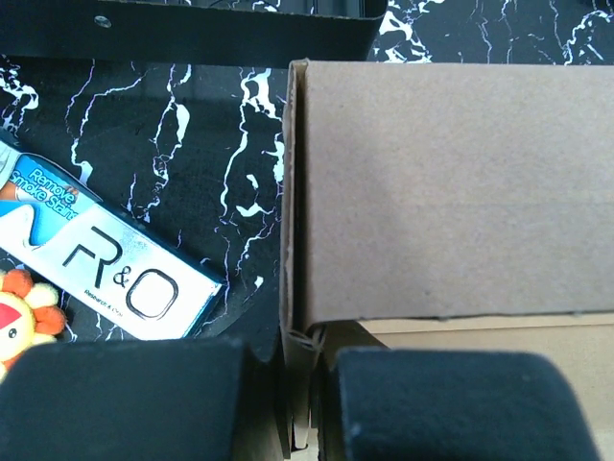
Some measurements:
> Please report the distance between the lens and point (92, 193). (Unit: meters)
~0.219 meters
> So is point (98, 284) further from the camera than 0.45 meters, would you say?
Nope
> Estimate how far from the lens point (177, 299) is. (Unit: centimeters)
~20.0 centimeters
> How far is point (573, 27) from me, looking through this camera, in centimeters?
~30.5 centimeters
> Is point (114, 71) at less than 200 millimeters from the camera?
Nope
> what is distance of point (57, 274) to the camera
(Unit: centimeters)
~19.5 centimeters
